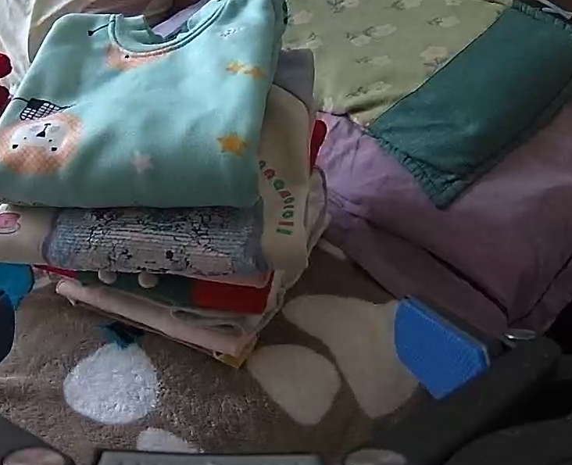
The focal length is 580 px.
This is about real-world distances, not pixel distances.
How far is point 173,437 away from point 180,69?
0.223 meters

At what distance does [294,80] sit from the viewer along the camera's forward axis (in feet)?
1.245

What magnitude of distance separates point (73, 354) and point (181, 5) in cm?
54.9

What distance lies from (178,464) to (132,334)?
36.6 cm

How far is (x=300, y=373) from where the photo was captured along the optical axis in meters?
0.382

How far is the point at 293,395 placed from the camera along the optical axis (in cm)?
36.9

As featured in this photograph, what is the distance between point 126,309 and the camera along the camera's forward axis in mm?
395

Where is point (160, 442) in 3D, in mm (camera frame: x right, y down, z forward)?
(-73, 131, 337)

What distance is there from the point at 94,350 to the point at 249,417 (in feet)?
0.409

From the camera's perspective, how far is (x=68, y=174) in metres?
0.314

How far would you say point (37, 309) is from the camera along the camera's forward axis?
427 millimetres

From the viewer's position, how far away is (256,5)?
0.336 meters

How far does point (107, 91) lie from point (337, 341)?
22.9cm

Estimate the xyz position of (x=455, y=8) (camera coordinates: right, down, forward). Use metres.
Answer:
(0.186, -0.230, 0.566)

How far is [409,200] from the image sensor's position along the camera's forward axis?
459mm

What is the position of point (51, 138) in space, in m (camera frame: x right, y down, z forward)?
(-0.138, -0.054, 0.322)

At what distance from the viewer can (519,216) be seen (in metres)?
0.417
